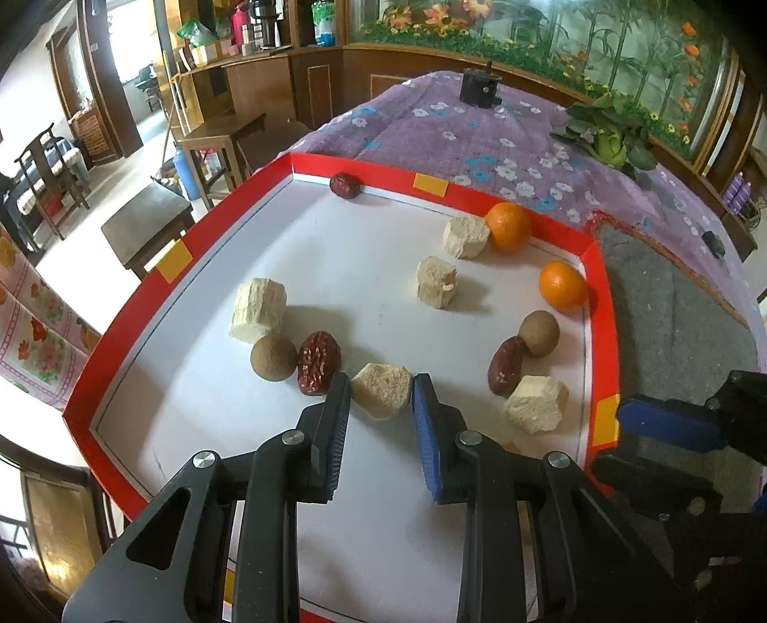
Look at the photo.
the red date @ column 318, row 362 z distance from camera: 122 mm
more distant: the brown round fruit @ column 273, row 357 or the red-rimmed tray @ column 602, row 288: The red-rimmed tray
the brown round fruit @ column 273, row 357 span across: 21 mm
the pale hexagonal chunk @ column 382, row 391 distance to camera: 117 mm
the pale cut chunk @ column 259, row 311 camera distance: 124 mm
